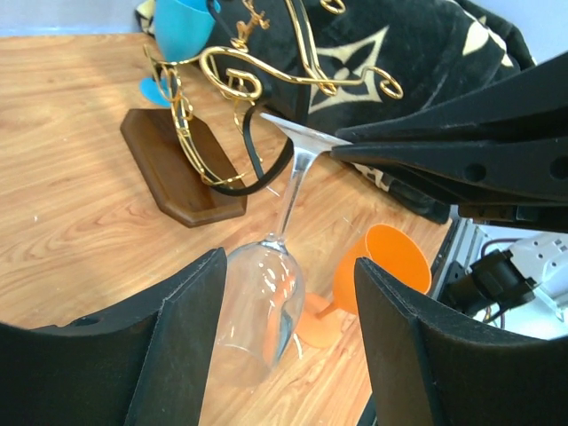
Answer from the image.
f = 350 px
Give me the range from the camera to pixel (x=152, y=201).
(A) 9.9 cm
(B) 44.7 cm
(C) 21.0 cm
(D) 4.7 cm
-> (B) 44.7 cm
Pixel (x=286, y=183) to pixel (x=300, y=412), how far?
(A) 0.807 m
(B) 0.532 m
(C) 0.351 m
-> (C) 0.351 m
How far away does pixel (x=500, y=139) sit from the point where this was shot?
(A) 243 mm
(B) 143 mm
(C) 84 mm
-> (B) 143 mm
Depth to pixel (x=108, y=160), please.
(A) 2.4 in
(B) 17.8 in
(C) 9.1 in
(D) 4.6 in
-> (B) 17.8 in
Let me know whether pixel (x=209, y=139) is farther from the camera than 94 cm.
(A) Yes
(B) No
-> (B) No
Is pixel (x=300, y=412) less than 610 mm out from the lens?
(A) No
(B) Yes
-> (B) Yes
